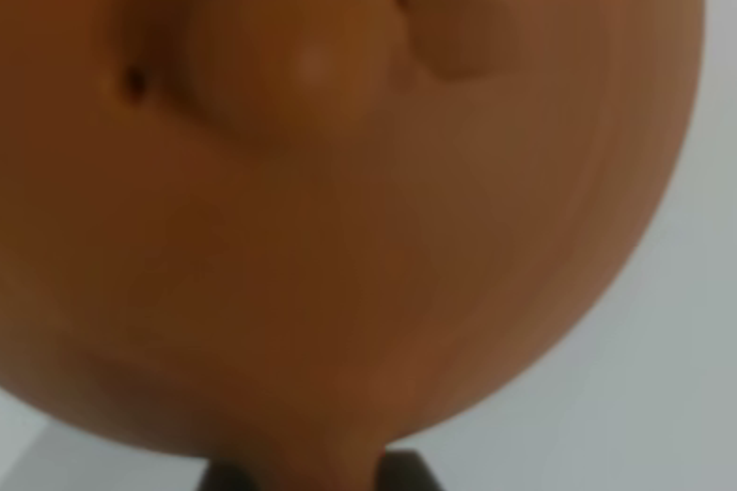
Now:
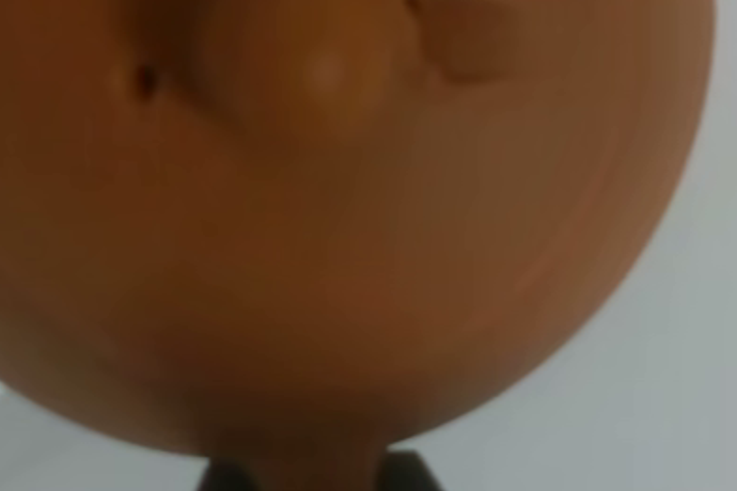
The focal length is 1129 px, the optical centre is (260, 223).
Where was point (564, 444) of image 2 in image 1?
[634, 383]
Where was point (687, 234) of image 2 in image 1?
[727, 149]
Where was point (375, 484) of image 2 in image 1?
on the gripper
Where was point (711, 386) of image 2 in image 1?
out of view
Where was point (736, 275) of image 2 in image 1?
out of view
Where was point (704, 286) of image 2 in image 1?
out of view
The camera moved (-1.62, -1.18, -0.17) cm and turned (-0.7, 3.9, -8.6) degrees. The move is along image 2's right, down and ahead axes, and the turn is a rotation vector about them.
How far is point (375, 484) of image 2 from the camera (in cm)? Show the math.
Match in image 1: it moves with the camera, so can't triangulate
Depth by eye ≈ 10.6 cm
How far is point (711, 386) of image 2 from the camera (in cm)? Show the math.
Match in image 1: out of view, so can't triangulate
Depth by eye ≈ 41.8 cm
